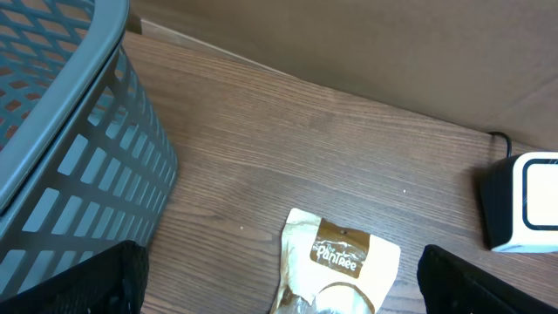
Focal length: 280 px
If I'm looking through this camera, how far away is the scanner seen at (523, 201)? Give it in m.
0.336 m.
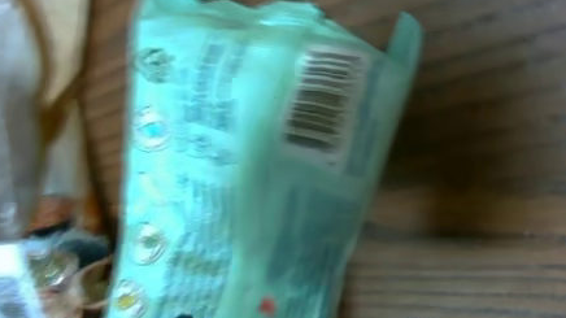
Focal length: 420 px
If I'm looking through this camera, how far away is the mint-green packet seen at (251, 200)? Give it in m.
0.111 m.
